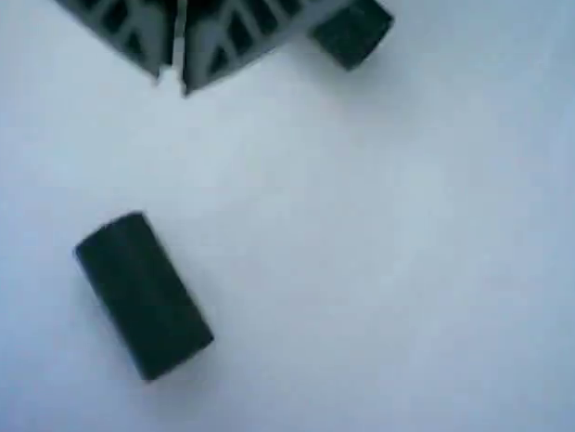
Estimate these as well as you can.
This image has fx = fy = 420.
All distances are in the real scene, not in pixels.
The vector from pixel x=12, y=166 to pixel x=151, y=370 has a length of 6 in.
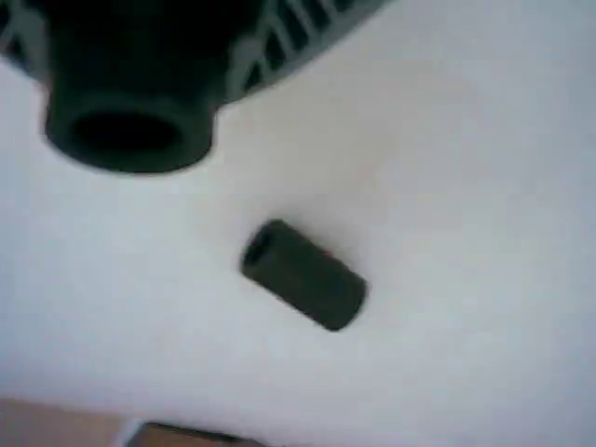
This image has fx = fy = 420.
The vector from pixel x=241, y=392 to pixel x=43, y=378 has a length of 4 in.
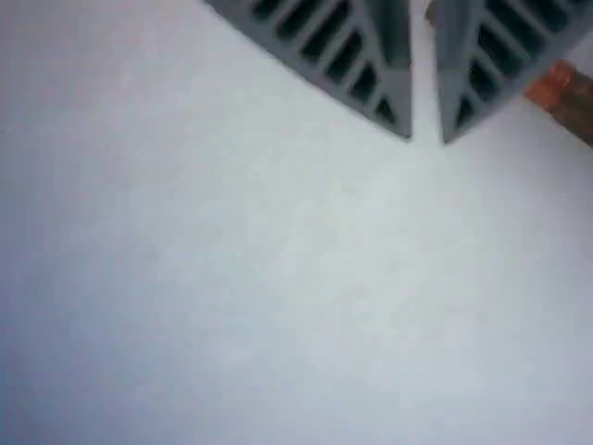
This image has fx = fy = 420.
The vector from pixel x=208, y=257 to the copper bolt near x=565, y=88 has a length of 6 in.
